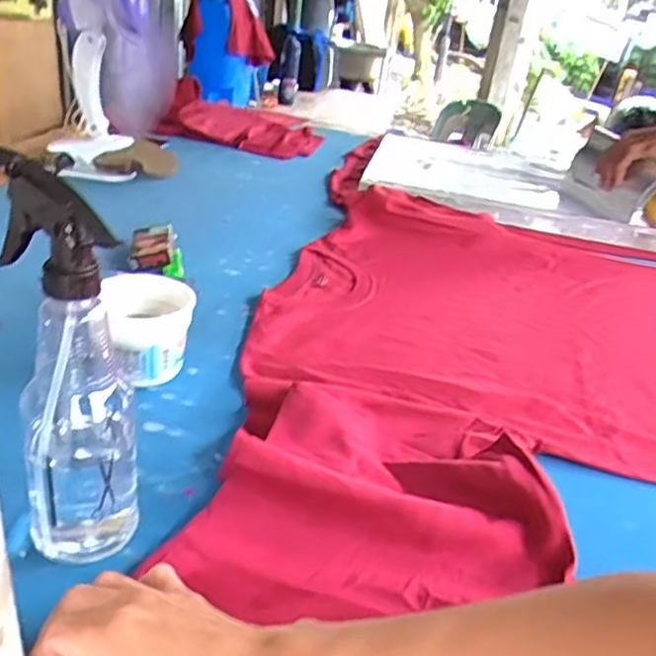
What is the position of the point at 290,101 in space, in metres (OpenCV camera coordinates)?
(-0.147, -0.901, 2.668)

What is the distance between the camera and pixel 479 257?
1010 millimetres

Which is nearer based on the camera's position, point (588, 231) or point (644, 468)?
point (644, 468)

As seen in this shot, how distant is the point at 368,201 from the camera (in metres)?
1.023

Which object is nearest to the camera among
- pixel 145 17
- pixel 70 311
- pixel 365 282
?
pixel 70 311

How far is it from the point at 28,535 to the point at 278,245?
606 millimetres

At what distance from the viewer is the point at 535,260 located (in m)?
1.006

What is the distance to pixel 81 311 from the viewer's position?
37.9cm

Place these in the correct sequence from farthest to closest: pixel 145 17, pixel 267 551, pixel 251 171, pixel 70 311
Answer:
pixel 251 171, pixel 145 17, pixel 267 551, pixel 70 311

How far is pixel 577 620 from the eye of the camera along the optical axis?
0.318 m

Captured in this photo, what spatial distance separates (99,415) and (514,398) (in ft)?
1.381

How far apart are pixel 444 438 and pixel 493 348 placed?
213mm

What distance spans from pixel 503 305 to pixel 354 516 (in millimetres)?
479

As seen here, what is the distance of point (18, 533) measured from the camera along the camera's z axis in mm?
451

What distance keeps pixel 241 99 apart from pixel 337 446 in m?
2.000

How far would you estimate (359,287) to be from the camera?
2.834ft

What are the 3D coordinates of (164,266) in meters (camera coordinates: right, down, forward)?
(-0.201, -0.076, 0.828)

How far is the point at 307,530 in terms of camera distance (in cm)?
46.8

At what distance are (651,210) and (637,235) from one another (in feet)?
0.510

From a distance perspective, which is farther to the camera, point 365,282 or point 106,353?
point 365,282

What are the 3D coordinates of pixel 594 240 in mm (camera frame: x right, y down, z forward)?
(457, -150, 1153)

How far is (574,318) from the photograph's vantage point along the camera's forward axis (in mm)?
853
